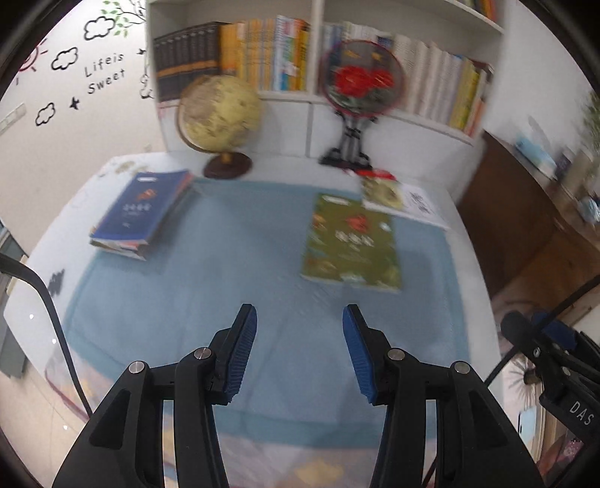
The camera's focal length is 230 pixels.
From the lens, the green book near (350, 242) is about 16.6 inches away.
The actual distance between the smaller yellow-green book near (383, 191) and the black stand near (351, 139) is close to 6.3 inches.
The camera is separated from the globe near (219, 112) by 14.9 inches.
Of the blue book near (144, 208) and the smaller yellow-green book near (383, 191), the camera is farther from the smaller yellow-green book.
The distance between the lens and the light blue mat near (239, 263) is 15.1 inches.
